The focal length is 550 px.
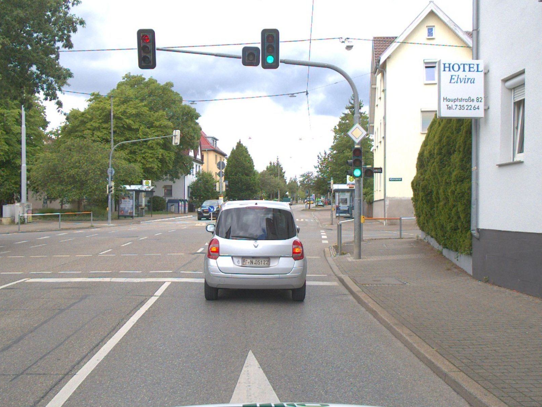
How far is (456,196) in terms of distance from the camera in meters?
11.4

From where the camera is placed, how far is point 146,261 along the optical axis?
14.5 m

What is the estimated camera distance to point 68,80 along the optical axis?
20.9 meters

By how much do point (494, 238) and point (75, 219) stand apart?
1502 inches

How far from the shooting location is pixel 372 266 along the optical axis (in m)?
13.6

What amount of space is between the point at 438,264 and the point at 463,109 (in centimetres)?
449

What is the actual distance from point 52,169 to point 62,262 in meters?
31.0

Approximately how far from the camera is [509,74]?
373 inches

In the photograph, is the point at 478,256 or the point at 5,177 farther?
the point at 5,177

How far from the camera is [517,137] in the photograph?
9.69 metres

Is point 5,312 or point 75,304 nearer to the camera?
point 5,312

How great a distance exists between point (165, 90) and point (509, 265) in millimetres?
56113

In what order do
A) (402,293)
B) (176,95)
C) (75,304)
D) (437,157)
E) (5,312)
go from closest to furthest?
(5,312) < (75,304) < (402,293) < (437,157) < (176,95)

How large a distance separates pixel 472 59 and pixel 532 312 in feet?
15.7

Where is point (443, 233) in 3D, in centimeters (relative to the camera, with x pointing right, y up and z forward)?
(415, -69, 1331)

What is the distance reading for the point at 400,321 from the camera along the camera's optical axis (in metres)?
7.01

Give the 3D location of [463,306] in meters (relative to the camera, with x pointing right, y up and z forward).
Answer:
(2.72, -1.38, 7.82)

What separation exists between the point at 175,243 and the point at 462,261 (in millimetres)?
11304

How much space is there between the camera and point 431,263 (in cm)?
1353

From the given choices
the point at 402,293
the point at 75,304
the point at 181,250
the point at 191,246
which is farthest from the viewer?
the point at 191,246

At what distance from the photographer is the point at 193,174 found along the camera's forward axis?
77077mm

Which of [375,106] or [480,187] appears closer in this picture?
[480,187]

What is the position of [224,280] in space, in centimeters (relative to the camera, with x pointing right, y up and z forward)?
(-69, -110, 814)
